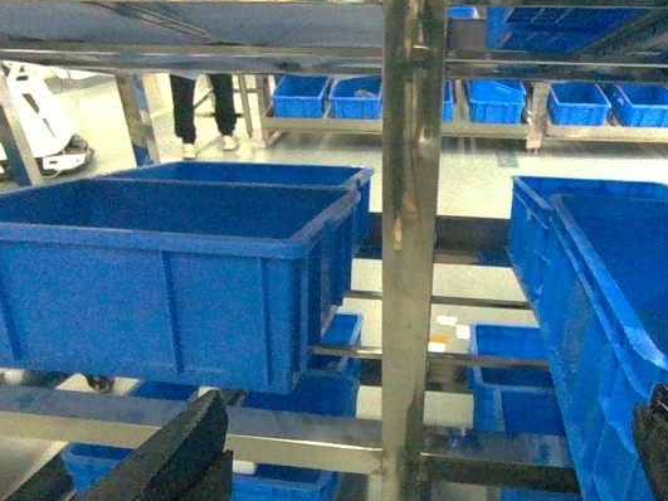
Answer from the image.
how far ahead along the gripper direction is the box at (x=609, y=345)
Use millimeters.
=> The gripper's remaining advance to be level with the box at (x=609, y=345) is 230 millimeters.
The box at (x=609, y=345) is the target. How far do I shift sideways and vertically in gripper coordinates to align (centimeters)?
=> To line the gripper up with the box at (x=609, y=345) in its own frame, it should move 15.3 centimeters to the right and 16.5 centimeters down.
